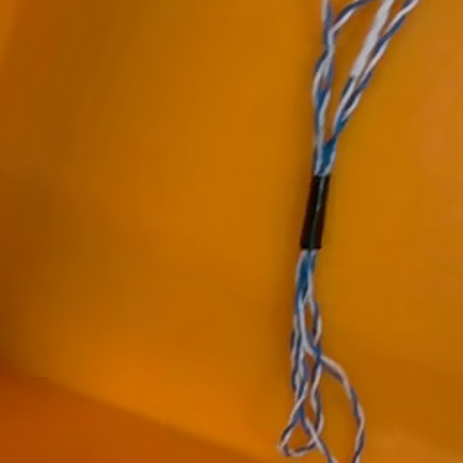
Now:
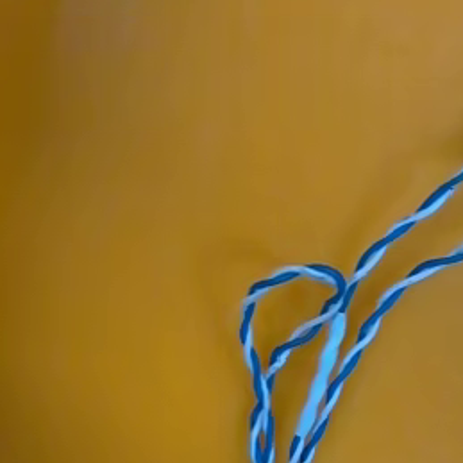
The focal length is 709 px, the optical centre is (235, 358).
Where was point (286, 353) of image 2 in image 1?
[350, 12]
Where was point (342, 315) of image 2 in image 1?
out of view
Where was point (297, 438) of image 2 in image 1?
[350, 79]
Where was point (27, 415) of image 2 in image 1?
[144, 45]
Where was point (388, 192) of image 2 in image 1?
out of view
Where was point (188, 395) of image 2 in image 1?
[271, 41]
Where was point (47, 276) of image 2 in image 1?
out of view
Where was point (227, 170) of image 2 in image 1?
out of view
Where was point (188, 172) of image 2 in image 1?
out of view
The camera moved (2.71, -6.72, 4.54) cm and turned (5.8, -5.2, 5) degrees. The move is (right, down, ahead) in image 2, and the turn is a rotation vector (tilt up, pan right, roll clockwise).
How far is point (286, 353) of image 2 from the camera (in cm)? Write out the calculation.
Match in image 1: (350, 12)
Lens distortion: small
Corrected for the turn = (350, 12) rotated by (-5.8, 5.2, -5) degrees = (384, 81)
Shift in y = 81 - 353 = -272 px
Pixels from centre = 81 - 358 = -277 px
Depth = (focal length * move down - pixels from centre * move ahead) / shift = (709 * (-6.72) - (-277) * 4.54) / (-272) = (-4764.48 - (-1257.58)) / (-272) = -3506.9 / (-272) = 12.9 cm
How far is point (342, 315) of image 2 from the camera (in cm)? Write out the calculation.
Match in image 1: out of view, so can't triangulate
Depth ≈ 12.1 cm
